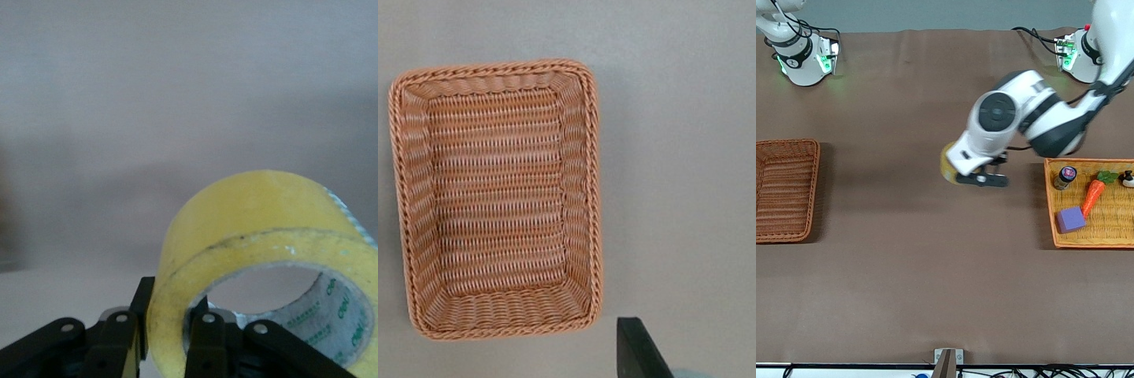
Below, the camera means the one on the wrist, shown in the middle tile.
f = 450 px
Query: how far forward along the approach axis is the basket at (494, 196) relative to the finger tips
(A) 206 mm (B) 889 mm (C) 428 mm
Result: (C)
